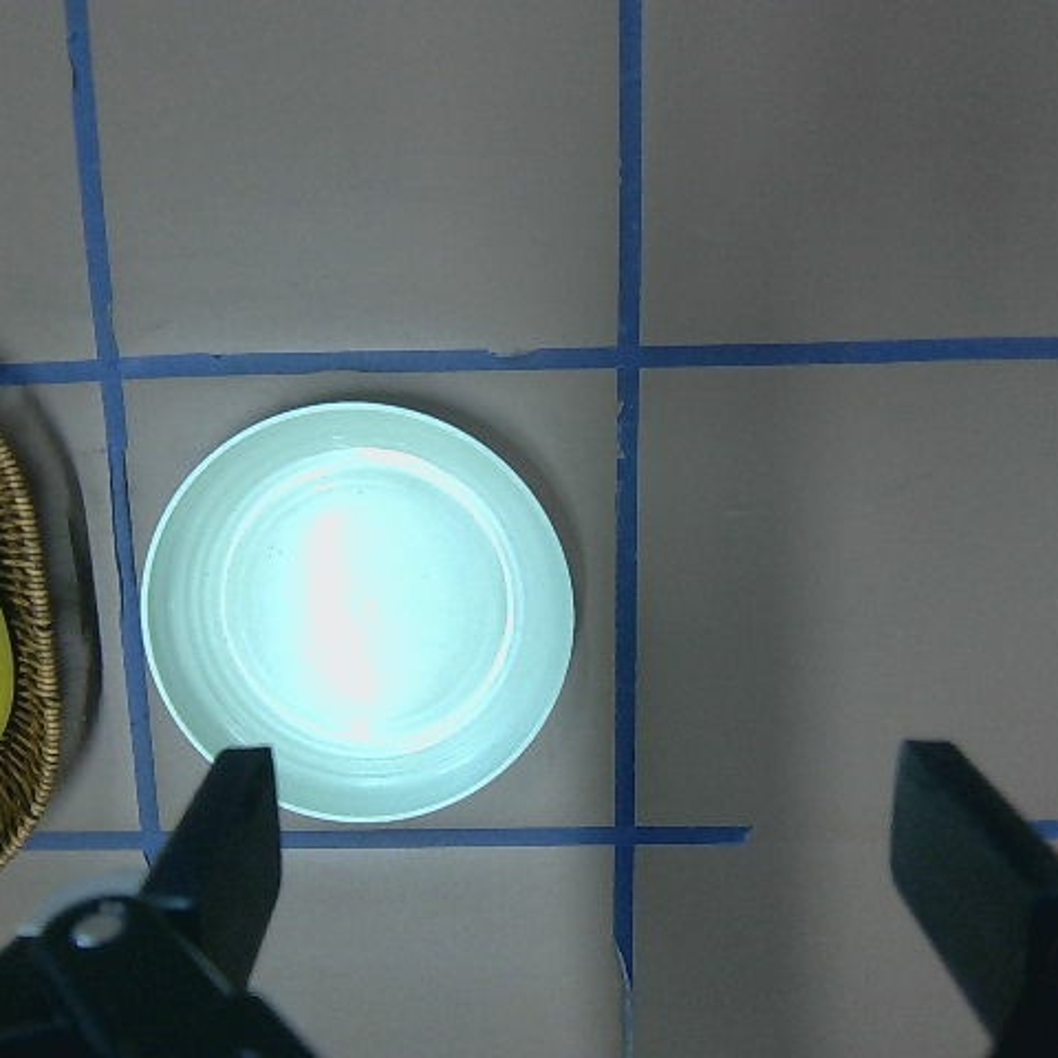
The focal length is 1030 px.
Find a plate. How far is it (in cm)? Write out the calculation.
Position in the image: (355, 605)
Endpoints: (175, 494), (543, 725)
Apparent size = √((543 − 175)² + (725 − 494)²) = 434 px
Actual size ≈ 19.8 cm
Distance from the camera = focal length × actual size / apparent size = 1030 × 19.8 / 434 = 47.0 cm
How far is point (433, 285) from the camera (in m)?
0.463
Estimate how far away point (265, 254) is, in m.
0.461
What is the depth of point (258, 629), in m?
0.488
